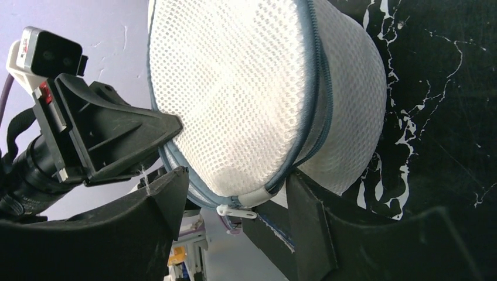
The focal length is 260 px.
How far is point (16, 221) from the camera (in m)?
0.26
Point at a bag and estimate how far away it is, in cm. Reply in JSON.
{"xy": [266, 71], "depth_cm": 13.0}
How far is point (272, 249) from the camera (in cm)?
35.2
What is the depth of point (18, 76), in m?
0.24
